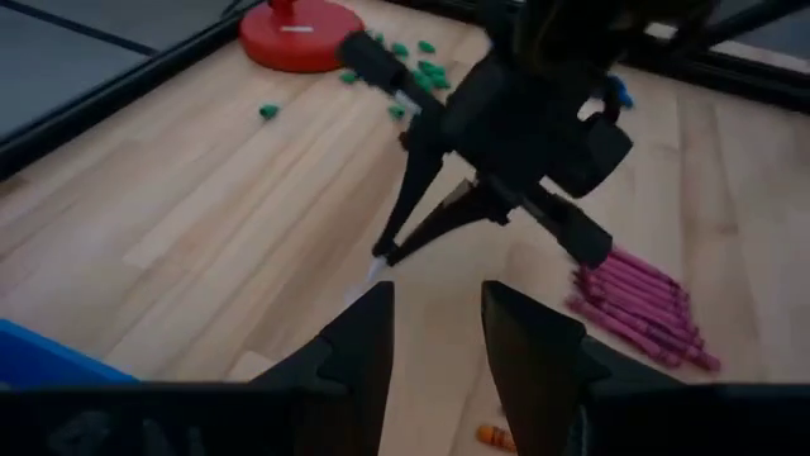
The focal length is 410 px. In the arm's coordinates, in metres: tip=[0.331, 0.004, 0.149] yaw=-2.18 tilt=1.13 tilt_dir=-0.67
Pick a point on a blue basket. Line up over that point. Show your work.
Blue basket: pixel (41, 365)
Going straight down, the gripper lands: below the image
Error right in the image: about -0.175 m
Error up in the image: about 0.029 m
Image right, in the arm's axes = (cos(yaw), sin(yaw)) = (cos(-2.18), sin(-2.18)) = (-0.572, -0.820)
Image up, in the arm's axes = (-sin(yaw), cos(yaw)) = (0.820, -0.572)
Move = error right * image right + error up * image up = -0.175 * (-0.572, -0.820) + 0.029 * (0.820, -0.572) = (0.124, 0.127) m
Goal = tip + move = (0.331, 0.004) + (0.124, 0.127) = (0.455, 0.131) m
Length of the move = sqrt(0.124^2 + 0.127^2) = 0.177 m
Lined up before moving (within 0.02 m)? 0.177 >= 0.02, so no
